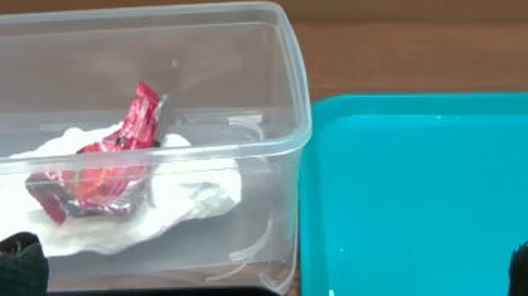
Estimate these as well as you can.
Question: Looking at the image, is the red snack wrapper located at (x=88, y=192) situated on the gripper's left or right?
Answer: Left.

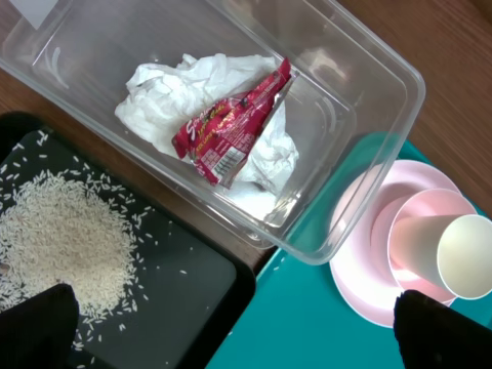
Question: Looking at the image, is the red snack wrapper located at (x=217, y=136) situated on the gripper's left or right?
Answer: Left.

